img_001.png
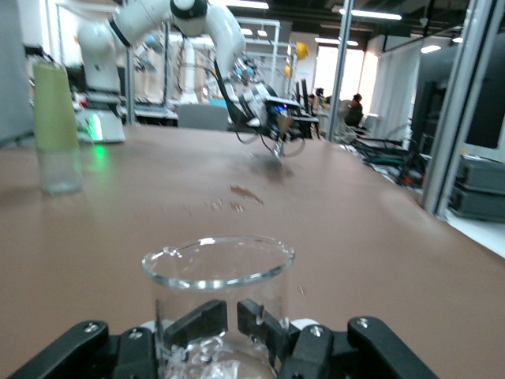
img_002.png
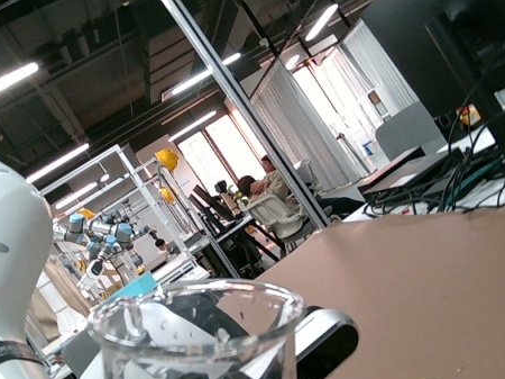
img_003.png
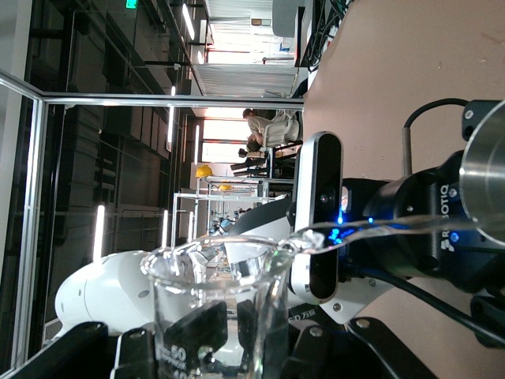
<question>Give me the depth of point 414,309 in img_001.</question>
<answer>13.5 inches</answer>
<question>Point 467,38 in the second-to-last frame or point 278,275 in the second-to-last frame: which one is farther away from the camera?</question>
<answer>point 278,275 in the second-to-last frame</answer>
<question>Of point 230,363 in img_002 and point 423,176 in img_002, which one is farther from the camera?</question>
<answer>point 423,176 in img_002</answer>
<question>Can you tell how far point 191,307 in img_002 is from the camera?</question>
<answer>5.0 inches</answer>
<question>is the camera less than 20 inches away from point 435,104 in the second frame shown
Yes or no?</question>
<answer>no</answer>
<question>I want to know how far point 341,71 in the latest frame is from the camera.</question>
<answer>30.1 inches</answer>
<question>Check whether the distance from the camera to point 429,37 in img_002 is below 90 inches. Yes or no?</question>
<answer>yes</answer>
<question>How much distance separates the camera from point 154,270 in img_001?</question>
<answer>4.3 inches</answer>
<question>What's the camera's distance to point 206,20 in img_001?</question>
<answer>38.0 inches</answer>
